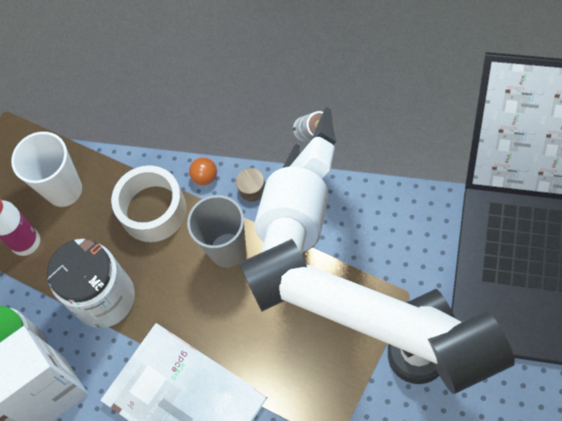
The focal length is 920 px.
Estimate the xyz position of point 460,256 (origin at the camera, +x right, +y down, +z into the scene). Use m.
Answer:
(0.234, 0.060, 1.215)

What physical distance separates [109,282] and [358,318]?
37.7 cm

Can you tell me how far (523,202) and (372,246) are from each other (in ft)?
0.681

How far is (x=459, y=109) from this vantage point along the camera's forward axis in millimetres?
2203

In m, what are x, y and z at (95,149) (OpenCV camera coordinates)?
(-0.272, -0.089, 1.347)

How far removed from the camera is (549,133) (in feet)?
3.850

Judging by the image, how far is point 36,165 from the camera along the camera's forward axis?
128.5cm

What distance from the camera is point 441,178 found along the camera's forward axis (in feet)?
7.018

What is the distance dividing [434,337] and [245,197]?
476 mm

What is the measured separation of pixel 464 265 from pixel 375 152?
0.994 m

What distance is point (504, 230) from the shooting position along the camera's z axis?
1222 millimetres

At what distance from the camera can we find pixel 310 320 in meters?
1.212

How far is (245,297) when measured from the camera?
123.3 centimetres

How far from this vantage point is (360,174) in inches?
50.71

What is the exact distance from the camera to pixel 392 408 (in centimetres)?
115.9

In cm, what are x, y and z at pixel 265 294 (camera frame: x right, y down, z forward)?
(-1.6, 8.6, 94.9)
